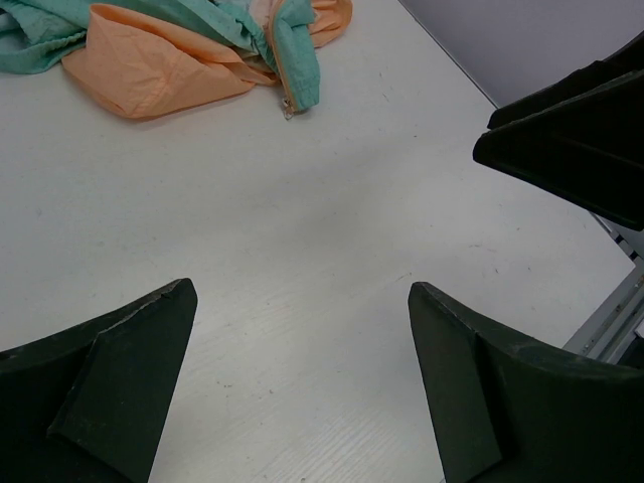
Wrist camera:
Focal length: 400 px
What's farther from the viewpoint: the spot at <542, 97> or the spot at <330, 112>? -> the spot at <330, 112>
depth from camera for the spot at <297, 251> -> 0.37 metres
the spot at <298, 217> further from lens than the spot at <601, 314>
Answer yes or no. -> no
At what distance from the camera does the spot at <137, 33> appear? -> 0.35 metres
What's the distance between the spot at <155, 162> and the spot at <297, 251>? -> 0.16 metres
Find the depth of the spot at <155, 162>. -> 0.37 metres
